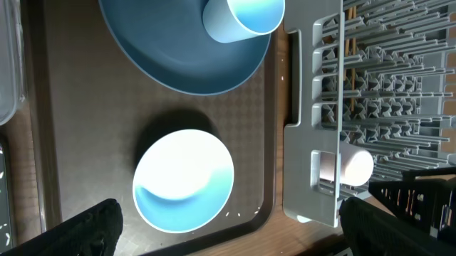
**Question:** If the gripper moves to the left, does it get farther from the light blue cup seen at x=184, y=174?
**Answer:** No.

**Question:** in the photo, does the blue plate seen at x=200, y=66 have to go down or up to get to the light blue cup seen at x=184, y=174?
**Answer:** down

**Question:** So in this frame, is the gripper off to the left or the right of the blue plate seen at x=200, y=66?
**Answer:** right

